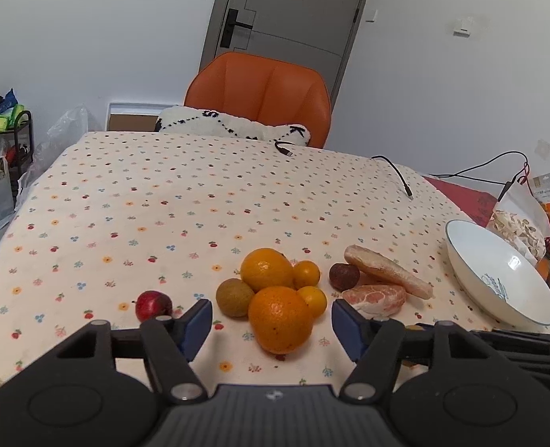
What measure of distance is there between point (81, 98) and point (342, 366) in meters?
1.757

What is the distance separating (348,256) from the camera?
0.799 ft

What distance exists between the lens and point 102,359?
66 millimetres

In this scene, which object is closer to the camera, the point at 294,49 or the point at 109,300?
the point at 109,300

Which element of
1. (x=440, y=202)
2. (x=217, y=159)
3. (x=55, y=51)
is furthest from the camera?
(x=55, y=51)

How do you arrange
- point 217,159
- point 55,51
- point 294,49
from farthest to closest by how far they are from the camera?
1. point 294,49
2. point 55,51
3. point 217,159

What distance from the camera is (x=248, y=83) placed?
35.92 inches

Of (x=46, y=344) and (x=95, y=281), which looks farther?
(x=95, y=281)

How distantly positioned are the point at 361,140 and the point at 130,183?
1486 millimetres

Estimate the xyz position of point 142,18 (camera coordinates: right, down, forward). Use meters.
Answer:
(-0.692, -1.089, 1.165)

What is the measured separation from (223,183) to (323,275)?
17.6 centimetres

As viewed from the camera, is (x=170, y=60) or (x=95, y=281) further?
(x=170, y=60)

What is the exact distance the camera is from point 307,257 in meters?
0.272

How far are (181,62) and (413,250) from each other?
1.552 metres

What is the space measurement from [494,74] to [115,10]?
69.89 inches

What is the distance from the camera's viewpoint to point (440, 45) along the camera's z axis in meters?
0.998

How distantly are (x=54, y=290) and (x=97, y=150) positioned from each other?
0.877ft

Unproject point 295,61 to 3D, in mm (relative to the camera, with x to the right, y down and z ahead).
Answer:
(121, -969, 1575)

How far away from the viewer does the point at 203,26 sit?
131.1 cm

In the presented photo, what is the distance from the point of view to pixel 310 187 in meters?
0.415

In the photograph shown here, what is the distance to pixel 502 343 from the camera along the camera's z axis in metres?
0.151

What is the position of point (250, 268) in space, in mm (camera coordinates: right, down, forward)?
(-17, 30, 200)

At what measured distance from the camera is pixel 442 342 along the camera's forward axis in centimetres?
7.6
